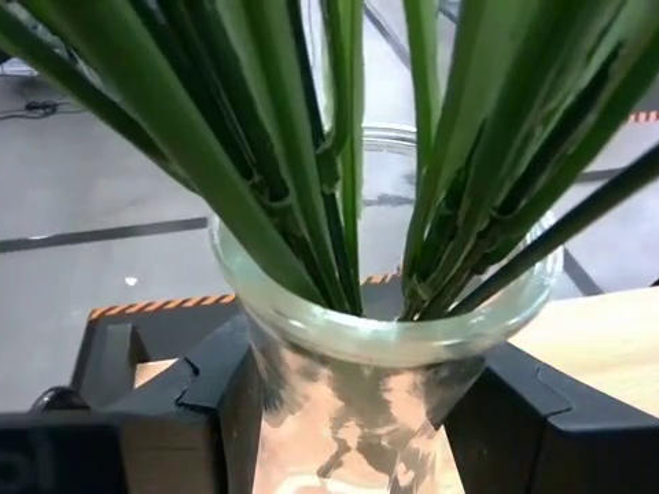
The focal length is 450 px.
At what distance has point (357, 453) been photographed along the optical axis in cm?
8.6

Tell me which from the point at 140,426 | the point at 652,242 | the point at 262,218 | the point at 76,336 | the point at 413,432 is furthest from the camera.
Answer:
the point at 652,242

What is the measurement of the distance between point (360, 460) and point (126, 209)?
2123mm

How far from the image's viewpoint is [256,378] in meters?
0.083

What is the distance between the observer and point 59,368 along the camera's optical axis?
141.3 cm

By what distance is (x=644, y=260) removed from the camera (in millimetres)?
1712

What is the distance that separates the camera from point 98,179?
214.6 cm

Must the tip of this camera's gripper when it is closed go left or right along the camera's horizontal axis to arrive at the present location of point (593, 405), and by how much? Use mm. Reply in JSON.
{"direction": "right", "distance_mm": 31}

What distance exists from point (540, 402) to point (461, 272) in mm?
21

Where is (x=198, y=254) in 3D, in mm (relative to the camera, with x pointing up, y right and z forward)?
(-31, -538, 1806)

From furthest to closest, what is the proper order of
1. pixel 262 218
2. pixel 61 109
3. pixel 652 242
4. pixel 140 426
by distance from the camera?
pixel 61 109, pixel 652 242, pixel 262 218, pixel 140 426

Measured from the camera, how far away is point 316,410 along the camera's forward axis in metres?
0.078

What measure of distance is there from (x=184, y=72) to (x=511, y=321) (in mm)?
53

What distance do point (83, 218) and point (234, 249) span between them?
216.0 cm

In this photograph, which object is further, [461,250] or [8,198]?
[8,198]

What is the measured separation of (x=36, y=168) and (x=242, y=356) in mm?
2626

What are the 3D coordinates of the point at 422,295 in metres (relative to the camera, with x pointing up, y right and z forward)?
(-0.008, 0.015, 0.075)

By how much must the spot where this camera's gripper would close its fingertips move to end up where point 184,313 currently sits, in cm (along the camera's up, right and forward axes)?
(-22.4, -53.9, 150.3)

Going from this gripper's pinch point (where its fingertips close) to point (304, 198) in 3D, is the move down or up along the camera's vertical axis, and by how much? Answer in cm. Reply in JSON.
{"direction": "up", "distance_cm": 2.7}

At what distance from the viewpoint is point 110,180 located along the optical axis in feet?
7.017

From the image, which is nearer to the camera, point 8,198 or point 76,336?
point 76,336

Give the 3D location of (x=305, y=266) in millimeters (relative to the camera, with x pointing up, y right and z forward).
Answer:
(-3, -4, 72)

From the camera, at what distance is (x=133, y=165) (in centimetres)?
222.8

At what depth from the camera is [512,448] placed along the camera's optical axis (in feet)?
0.225

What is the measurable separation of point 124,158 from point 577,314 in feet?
7.888

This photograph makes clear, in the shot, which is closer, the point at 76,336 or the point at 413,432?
the point at 413,432

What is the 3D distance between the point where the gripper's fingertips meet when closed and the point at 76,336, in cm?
167.8
